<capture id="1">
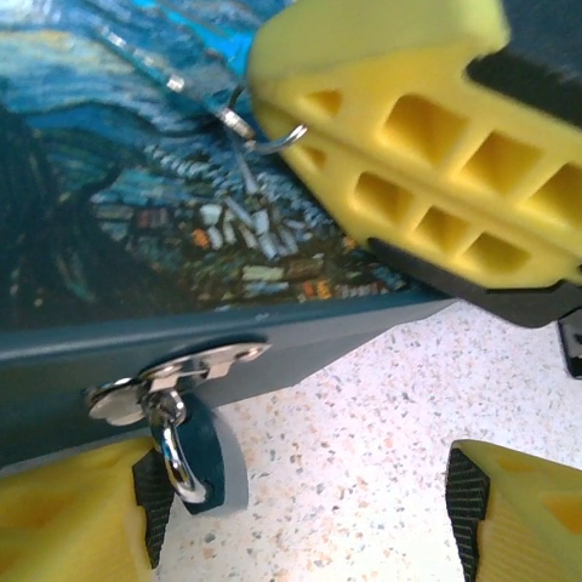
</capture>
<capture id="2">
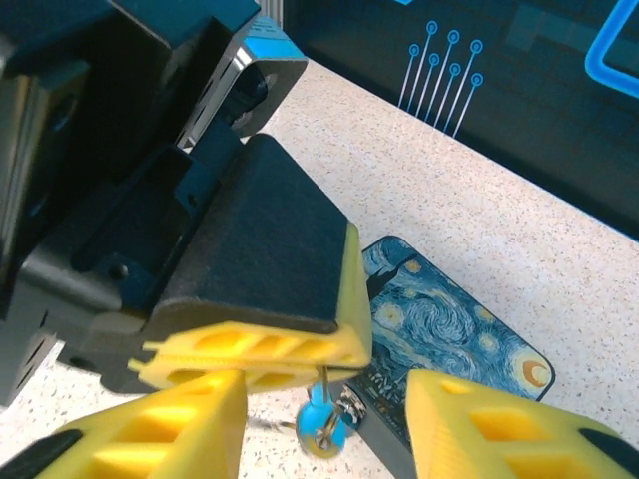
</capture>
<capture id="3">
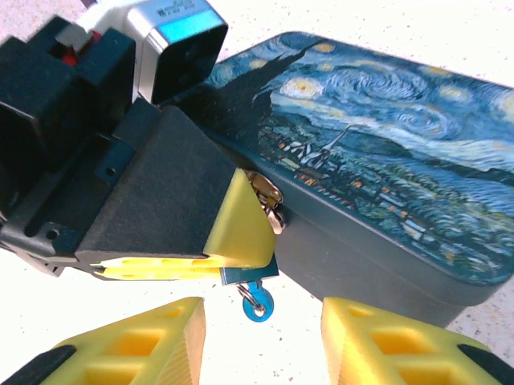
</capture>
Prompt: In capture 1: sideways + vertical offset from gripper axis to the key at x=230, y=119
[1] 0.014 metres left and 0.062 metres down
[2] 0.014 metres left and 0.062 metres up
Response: [2]

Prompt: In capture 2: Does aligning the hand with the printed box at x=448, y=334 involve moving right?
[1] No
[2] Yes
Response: [2]

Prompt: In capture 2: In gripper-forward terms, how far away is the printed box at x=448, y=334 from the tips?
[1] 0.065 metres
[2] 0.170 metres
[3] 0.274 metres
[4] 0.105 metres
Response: [2]

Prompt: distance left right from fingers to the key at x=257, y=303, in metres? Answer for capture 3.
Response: 0.002 metres left

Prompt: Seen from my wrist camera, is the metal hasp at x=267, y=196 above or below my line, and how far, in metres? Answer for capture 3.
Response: 0.009 metres up

